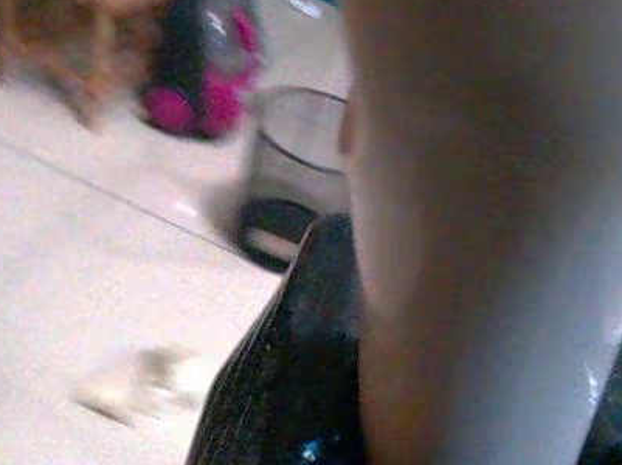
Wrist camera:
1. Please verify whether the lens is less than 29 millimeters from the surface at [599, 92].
no
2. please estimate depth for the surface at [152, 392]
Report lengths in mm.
874 millimeters
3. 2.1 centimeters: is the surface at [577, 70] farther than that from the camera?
yes
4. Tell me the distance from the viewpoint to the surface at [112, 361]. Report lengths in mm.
890 millimeters
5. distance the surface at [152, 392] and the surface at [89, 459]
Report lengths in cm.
10.8 centimeters
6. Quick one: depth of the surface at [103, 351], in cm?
89.9 centimeters
